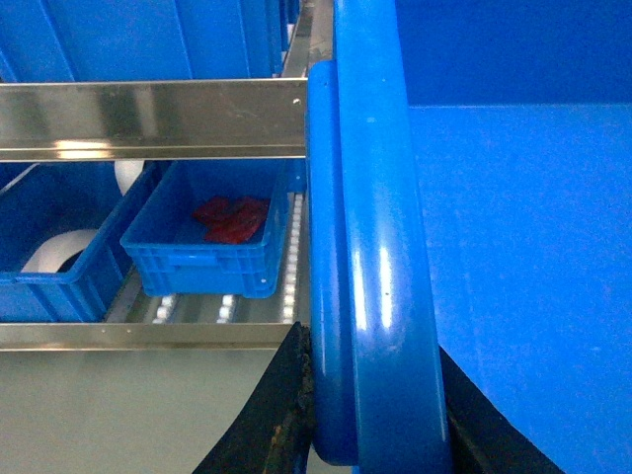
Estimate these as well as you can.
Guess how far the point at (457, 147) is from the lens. 276 millimetres.
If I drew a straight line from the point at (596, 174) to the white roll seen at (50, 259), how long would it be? 1153 millimetres.
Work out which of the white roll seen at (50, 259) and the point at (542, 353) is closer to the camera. The point at (542, 353).
